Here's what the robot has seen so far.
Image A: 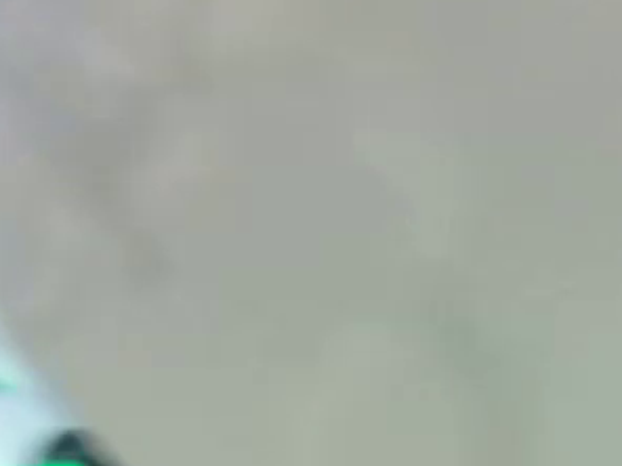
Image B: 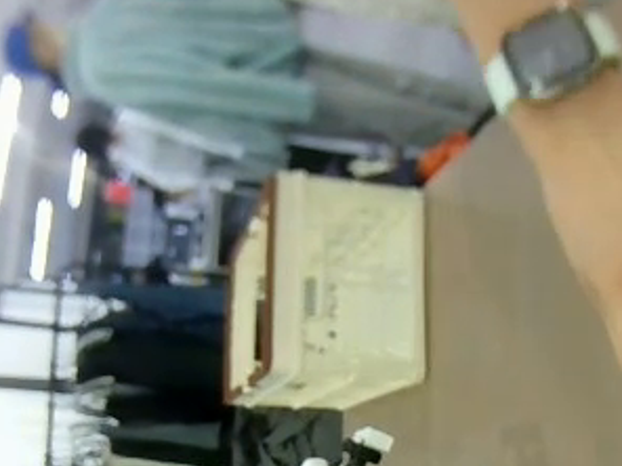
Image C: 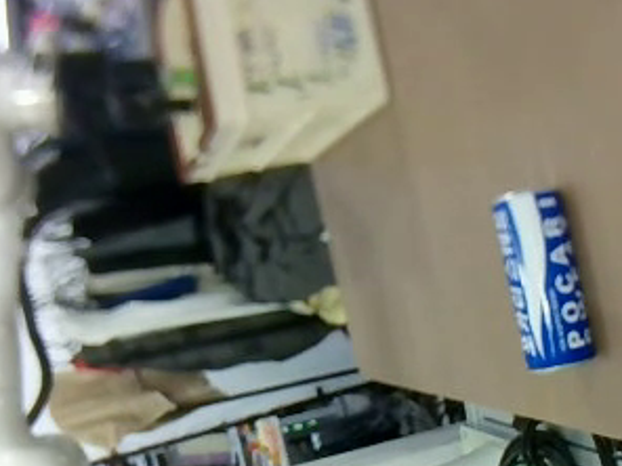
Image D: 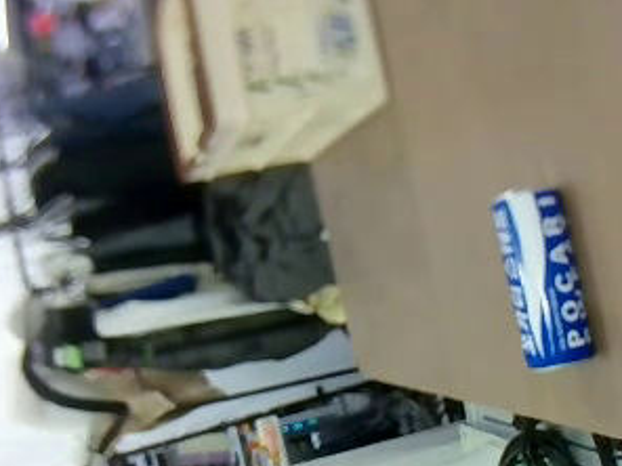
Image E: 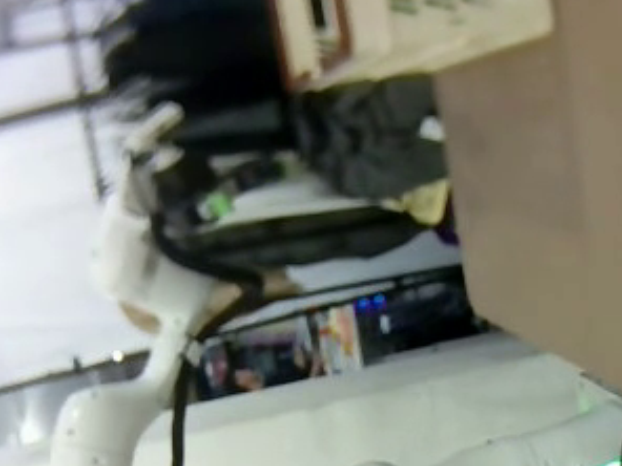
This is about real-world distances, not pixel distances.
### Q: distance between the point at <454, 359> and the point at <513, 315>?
Approximately 1.118 m.

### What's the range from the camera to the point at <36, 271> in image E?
2.041 m.

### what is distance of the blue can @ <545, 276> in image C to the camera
It's 0.529 m away.

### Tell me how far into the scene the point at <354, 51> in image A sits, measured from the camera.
0.450 m, roughly.

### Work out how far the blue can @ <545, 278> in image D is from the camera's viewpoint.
0.529 m from the camera.

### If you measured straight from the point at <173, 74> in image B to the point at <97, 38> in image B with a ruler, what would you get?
Close to 0.225 m.

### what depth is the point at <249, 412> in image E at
1.758 m, roughly.

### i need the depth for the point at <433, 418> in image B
Approximately 0.888 m.

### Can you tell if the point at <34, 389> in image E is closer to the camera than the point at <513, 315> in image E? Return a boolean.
false

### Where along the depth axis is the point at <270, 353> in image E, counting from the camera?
The point at <270, 353> in image E sits about 2.490 m away.

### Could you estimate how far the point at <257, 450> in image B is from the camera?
It's about 1.918 m away.

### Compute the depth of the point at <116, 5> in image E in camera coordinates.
Depth: 1.920 m.

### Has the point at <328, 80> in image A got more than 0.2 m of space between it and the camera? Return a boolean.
true

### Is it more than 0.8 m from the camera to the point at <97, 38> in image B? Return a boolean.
true

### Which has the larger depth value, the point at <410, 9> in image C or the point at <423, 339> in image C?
That would be the point at <423, 339> in image C.

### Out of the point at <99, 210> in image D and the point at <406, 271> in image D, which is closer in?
Looks like the point at <406, 271> in image D.

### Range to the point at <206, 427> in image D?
2.440 m, roughly.

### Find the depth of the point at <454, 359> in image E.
That's 1.998 m.

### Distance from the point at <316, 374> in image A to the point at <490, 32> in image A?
Somewhere around 0.211 m.

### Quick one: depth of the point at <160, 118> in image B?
Estimated at 1.852 m.

